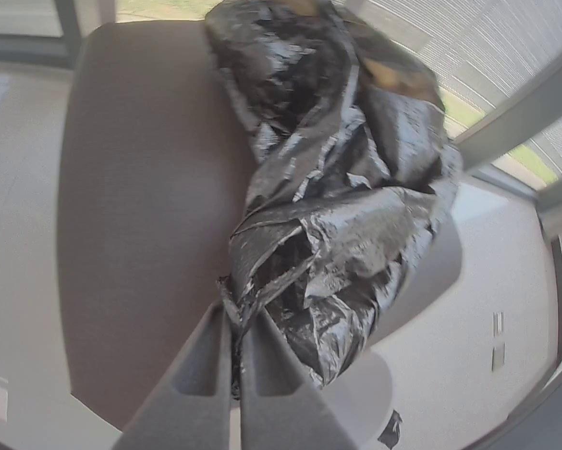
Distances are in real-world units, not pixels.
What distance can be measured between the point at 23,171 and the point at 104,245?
62.2 centimetres

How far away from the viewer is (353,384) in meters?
0.453

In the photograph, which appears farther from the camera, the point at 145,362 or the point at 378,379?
the point at 378,379

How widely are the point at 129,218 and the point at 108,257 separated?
29 millimetres

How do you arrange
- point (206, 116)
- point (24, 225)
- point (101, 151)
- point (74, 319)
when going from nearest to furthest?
point (74, 319) → point (101, 151) → point (206, 116) → point (24, 225)

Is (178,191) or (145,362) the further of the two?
(178,191)

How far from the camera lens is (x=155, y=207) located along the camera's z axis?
0.151 meters

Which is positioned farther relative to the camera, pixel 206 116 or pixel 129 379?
pixel 206 116

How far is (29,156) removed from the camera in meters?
0.425

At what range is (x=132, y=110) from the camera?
0.514 ft

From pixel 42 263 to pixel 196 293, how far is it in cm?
55.1

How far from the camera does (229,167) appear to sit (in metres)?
0.178

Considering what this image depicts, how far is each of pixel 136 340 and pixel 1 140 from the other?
2.535 ft

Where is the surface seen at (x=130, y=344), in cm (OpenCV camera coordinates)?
(-8.5, 7.7, 12.9)

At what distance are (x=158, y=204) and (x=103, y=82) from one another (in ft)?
0.408

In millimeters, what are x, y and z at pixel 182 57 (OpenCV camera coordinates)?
(-88, -155, 186)

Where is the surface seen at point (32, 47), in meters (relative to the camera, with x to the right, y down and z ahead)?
(-0.761, -0.522, 0.391)

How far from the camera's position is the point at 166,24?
0.624 feet

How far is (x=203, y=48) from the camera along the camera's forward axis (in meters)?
0.198

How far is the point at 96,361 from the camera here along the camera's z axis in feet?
0.394

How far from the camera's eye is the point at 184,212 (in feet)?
0.518

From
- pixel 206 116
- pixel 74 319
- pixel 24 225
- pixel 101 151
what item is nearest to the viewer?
pixel 74 319

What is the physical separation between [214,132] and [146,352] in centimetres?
16.1
